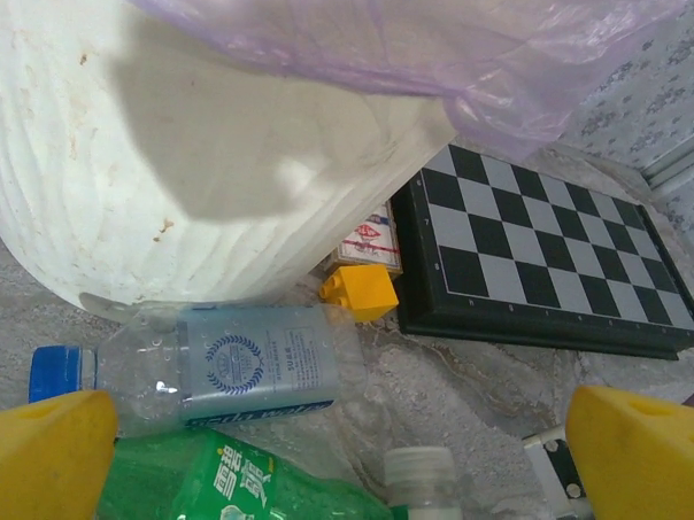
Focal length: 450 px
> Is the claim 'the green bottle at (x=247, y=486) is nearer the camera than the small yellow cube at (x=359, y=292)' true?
yes
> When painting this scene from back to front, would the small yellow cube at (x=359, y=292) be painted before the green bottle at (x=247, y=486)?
yes
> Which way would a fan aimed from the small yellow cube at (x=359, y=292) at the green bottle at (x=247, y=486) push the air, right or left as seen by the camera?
left
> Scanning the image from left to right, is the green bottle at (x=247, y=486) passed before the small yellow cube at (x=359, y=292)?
yes
